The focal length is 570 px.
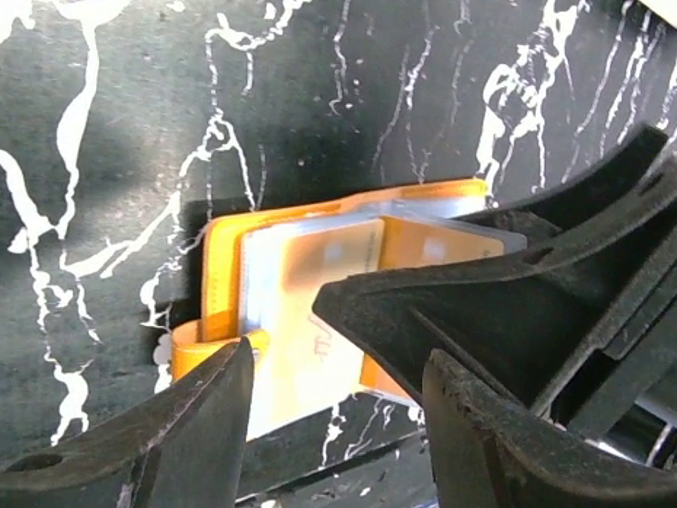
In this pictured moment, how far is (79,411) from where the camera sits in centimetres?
19.6

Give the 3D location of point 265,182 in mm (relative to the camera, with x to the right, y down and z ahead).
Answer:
(-27, -26, 211)

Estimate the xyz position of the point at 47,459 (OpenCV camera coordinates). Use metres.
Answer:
(-0.037, 0.026, 0.071)

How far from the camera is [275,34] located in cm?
19.3

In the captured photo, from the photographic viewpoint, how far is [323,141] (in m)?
0.222

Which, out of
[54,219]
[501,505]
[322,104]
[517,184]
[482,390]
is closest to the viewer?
[501,505]

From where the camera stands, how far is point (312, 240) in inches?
8.42

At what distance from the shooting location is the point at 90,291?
0.184m

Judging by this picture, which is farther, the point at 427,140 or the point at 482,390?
the point at 427,140

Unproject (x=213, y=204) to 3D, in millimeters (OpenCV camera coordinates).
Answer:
(-44, -17, 201)

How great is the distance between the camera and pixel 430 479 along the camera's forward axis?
385 mm

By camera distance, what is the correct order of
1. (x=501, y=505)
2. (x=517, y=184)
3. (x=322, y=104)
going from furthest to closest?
(x=517, y=184)
(x=322, y=104)
(x=501, y=505)

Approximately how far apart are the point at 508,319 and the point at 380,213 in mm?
84

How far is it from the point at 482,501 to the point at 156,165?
0.476 feet

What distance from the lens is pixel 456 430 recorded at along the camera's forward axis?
0.097 meters

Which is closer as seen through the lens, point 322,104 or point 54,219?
point 54,219

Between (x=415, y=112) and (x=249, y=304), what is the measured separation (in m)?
0.110

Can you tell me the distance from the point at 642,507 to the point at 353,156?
0.658ft

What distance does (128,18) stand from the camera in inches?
6.40

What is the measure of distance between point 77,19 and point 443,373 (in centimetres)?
13.2

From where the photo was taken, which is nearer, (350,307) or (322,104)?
(350,307)

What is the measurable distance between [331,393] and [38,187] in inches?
5.87

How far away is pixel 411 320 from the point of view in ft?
0.592
